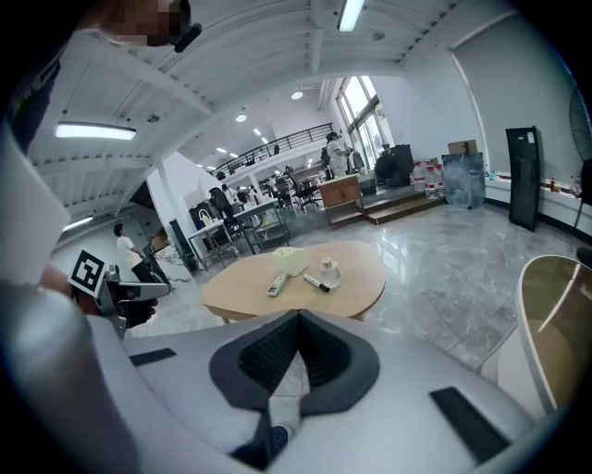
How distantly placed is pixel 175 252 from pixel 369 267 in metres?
3.20

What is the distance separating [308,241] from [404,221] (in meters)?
1.44

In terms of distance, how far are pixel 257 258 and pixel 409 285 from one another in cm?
108.4

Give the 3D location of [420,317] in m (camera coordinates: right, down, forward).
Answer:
(0.684, 0.424, 0.578)

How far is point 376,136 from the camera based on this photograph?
3.78 metres

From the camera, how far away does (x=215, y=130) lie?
5.21 metres

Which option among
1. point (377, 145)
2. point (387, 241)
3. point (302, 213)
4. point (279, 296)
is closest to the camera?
point (279, 296)

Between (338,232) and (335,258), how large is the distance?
154.0 cm

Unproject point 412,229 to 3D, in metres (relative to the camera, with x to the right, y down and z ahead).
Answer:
(1.375, -0.150, 1.420)

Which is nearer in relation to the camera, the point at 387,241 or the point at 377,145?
the point at 387,241

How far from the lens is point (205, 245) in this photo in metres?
2.90

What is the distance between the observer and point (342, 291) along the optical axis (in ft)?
1.41

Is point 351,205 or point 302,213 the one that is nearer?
point 351,205

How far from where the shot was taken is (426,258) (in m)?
0.93

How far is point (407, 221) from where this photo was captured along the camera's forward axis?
1.63m

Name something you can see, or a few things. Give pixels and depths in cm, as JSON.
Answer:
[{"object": "table", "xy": [361, 273], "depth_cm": 47.2}]

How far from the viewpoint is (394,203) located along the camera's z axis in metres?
2.05

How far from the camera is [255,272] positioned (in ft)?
2.50
